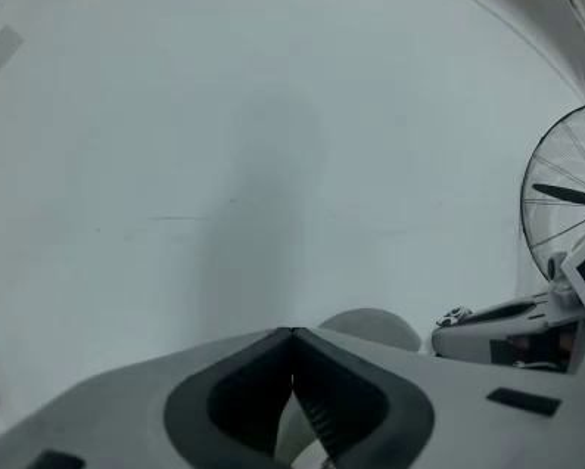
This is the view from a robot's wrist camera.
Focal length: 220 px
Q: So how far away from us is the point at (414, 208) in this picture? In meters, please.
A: 0.588 meters
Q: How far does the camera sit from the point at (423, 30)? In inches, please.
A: 21.6 inches
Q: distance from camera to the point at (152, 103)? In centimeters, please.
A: 42.6 centimeters
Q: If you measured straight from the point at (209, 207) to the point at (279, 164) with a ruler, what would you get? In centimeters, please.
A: 18.7 centimeters
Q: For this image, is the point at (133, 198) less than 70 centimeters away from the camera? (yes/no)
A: yes
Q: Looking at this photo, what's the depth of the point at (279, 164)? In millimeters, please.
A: 500 millimeters
